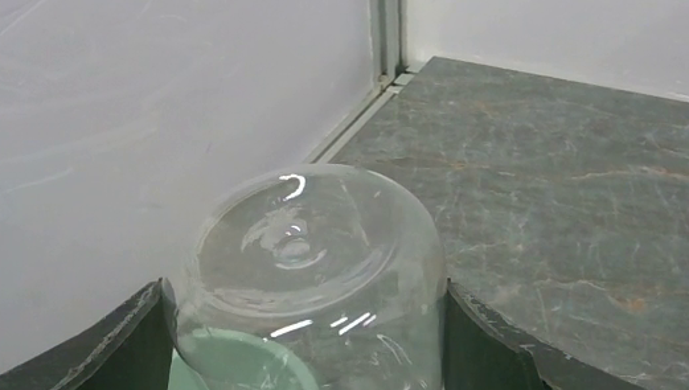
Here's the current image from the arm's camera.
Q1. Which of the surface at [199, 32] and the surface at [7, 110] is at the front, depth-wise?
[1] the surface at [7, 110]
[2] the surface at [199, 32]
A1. 1

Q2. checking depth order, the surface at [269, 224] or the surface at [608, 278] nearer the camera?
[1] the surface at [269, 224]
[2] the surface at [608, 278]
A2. 1

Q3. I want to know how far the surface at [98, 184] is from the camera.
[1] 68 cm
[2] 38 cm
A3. 2

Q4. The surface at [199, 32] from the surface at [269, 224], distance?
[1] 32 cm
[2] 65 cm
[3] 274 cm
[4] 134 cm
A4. 1

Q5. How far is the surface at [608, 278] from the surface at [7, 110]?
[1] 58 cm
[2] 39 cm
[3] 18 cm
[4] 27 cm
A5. 2

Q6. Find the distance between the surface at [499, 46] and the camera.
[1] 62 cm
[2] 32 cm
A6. 1

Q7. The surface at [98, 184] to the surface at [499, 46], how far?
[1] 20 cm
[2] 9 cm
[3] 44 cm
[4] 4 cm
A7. 3

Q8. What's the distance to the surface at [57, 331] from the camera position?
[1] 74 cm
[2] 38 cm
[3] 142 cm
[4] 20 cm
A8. 2

